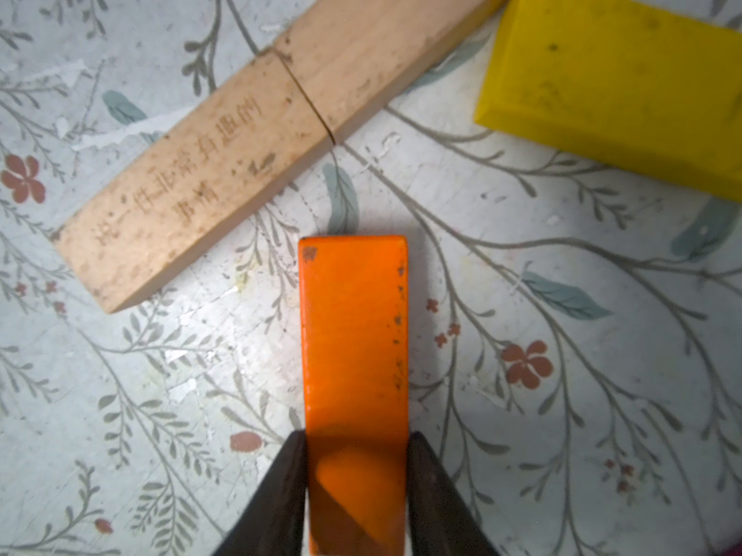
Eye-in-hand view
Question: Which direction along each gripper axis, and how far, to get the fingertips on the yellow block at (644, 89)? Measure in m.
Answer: right: 0.067, up: 0.091, forward: 0.023

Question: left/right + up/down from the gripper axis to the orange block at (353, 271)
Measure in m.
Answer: left: 0.002, up: 0.052

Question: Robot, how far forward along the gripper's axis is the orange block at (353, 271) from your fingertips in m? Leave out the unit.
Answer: 0.010

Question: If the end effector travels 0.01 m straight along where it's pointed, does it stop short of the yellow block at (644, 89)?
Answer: Yes.

